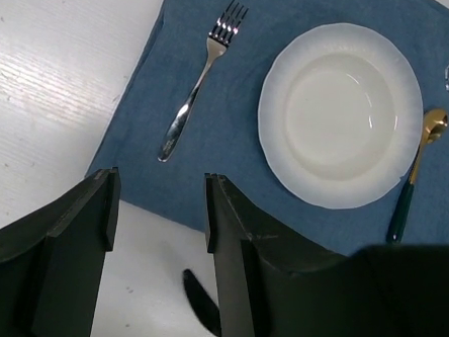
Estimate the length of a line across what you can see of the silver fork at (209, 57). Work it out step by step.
Physical span ≈ 18.5 cm
Opposite edges: (161, 147), (239, 3)
Span in pixels = √((239 - 161)² + (147 - 3)²) = 164 px
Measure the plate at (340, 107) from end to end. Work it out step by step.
Physical span ≈ 20.5 cm
Opposite edges: (340, 23), (340, 207)
Span in pixels = 207 - 23 = 184 px
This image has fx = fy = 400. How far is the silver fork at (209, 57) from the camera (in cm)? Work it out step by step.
Distance from the camera = focal length × physical span / span in pixels = 400 × 18.5 / 164 = 45.1 cm
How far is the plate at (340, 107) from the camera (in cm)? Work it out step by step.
Distance from the camera = focal length × physical span / span in pixels = 400 × 20.5 / 184 = 44.6 cm
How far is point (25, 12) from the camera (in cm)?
40.7
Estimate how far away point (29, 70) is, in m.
0.410
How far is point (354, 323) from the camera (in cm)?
3.6
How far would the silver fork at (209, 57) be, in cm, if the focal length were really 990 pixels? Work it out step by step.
Distance from the camera = focal length × physical span / span in pixels = 990 × 18.5 / 164 = 111.7 cm
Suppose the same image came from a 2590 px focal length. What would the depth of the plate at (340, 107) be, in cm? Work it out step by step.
Distance from the camera = focal length × physical span / span in pixels = 2590 × 20.5 / 184 = 288.6 cm
